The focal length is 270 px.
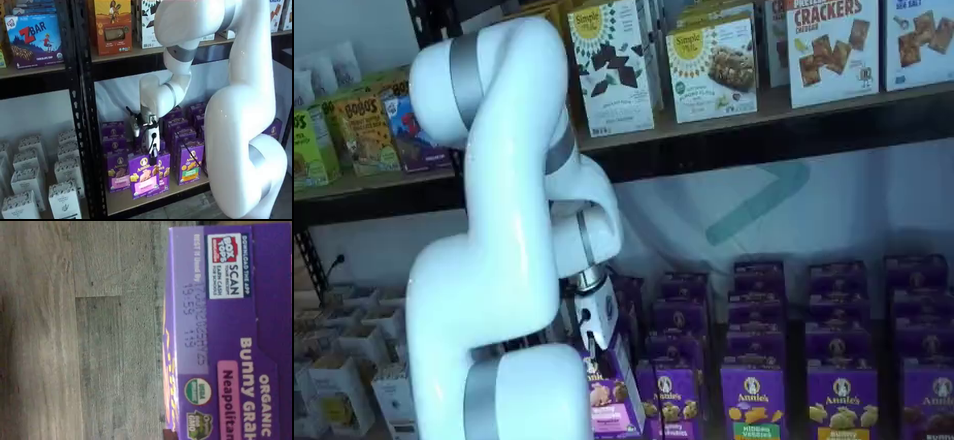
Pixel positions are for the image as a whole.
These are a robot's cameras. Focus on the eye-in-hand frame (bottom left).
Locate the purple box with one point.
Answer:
(228, 335)

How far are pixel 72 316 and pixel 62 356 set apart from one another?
0.075 metres

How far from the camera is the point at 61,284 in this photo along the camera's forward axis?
0.499 metres

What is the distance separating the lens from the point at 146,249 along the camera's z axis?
50.5 centimetres

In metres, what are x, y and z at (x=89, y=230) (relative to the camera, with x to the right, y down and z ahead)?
(-0.108, -0.189, 0.498)

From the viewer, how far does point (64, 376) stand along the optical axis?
0.506 metres

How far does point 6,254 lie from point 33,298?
0.091 metres

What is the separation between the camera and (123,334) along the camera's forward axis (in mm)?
509

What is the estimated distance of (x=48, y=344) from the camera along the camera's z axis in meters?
0.502

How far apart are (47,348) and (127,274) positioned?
0.654 feet

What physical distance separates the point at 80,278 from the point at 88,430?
0.280 metres

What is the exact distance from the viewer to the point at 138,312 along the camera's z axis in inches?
20.04

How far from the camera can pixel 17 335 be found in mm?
499

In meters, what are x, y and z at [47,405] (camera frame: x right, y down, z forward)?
(-0.187, 0.127, 0.506)

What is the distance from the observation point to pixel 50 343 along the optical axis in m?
0.503
